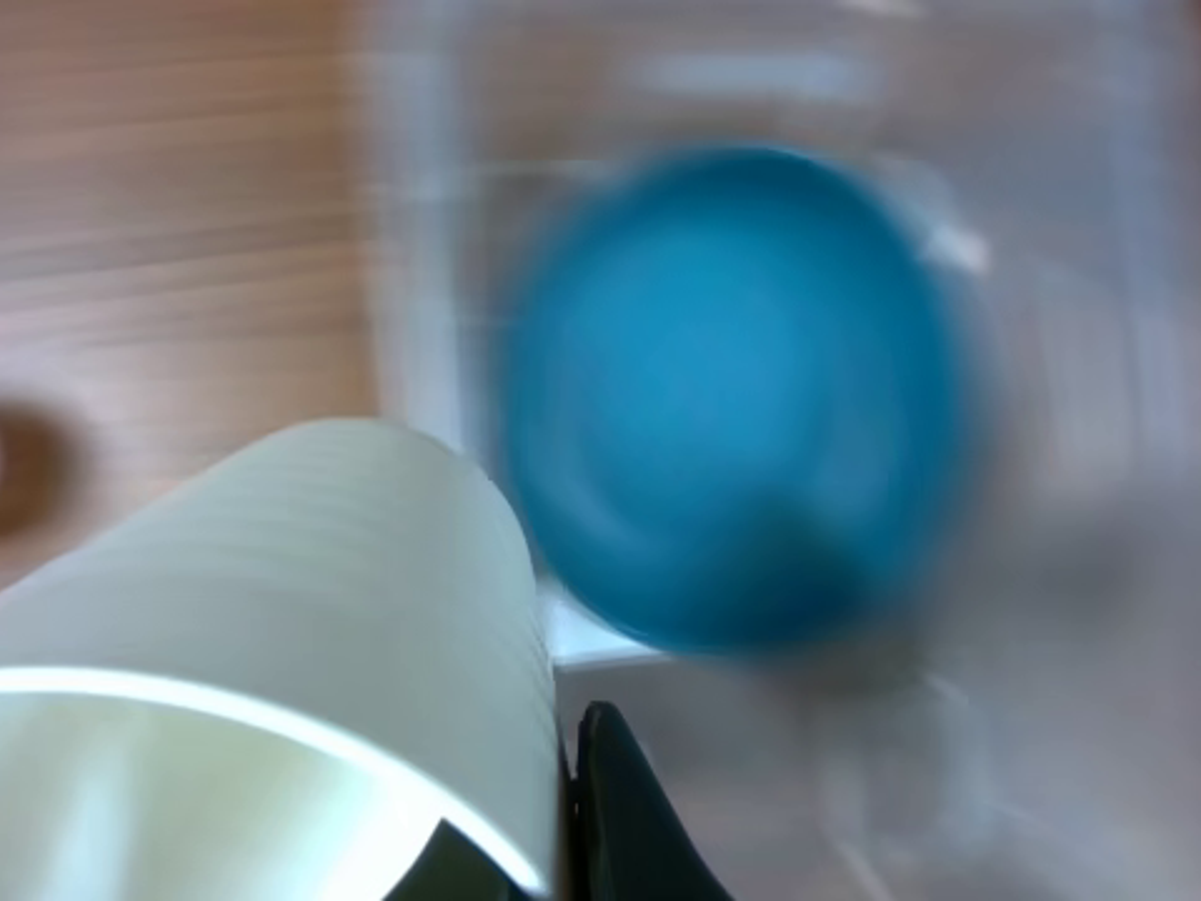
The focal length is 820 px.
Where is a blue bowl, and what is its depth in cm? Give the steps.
Location: (731, 374)
Endpoints: (733, 146), (733, 651)
Size in pixels = 651 - 146 = 505 px
Actual size ~ 22.8 cm
Distance from the camera = focal length * actual size / size in pixels = 820 * 22.8 / 505 = 37.0 cm
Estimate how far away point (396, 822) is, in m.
0.122
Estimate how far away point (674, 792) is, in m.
0.389
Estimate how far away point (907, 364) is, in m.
0.366
